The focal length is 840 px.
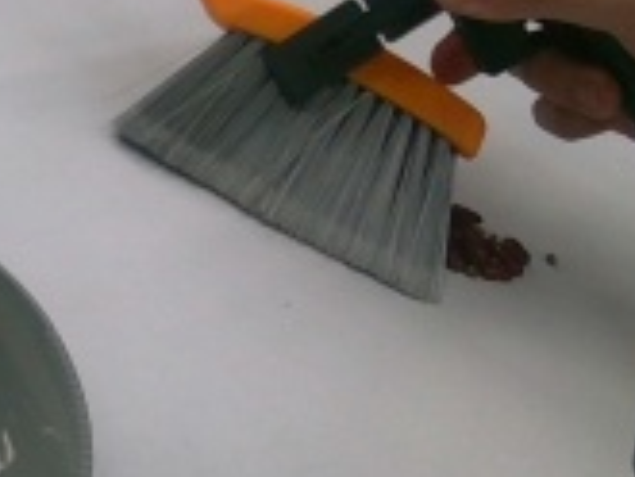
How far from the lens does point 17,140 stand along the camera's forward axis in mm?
310

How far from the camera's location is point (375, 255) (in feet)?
1.056

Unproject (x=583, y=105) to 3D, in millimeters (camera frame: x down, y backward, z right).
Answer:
(-47, -330, 92)

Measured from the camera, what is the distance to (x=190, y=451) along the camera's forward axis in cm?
22.0

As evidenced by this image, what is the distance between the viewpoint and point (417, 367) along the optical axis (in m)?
0.287

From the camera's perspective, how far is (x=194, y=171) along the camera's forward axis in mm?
328

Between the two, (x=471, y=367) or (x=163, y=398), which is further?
(x=471, y=367)

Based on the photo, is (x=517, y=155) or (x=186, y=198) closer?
(x=186, y=198)

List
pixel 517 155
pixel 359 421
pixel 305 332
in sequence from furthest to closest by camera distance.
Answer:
1. pixel 517 155
2. pixel 305 332
3. pixel 359 421

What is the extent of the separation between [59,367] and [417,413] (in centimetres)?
12.2

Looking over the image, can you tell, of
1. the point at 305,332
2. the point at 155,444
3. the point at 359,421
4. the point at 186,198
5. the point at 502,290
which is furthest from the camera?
the point at 502,290

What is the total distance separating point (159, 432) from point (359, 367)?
78mm

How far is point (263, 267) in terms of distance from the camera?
30.0 centimetres

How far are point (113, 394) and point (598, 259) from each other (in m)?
0.243

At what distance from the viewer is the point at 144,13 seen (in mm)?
448

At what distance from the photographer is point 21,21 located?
0.394 meters

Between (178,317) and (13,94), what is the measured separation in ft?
0.460

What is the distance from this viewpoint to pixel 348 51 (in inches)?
12.42

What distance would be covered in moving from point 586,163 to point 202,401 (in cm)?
30.6

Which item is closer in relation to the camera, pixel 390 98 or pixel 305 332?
pixel 305 332

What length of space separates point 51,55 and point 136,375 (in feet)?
0.655

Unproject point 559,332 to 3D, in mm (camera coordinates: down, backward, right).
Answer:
(36, -335, 87)

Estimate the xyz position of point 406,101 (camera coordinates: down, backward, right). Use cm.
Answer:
(-5.1, -33.1, 3.1)
